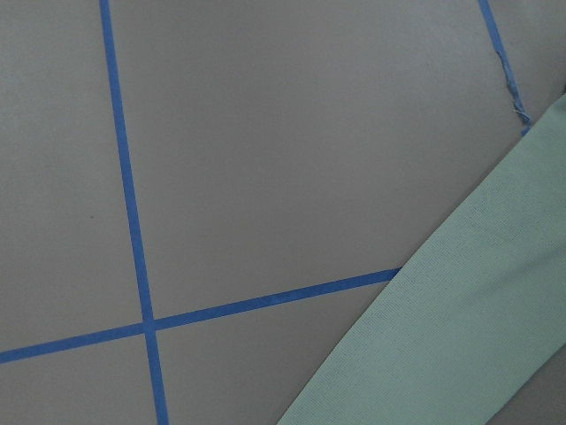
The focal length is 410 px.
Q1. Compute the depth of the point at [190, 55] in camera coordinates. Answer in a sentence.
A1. Its depth is about 0.426 m.

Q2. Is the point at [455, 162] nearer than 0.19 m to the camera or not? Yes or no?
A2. No.

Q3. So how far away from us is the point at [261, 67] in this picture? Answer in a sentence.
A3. That's 0.424 m.

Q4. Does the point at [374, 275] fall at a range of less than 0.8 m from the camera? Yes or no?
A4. Yes.

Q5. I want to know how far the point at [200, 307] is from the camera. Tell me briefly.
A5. 0.383 m.

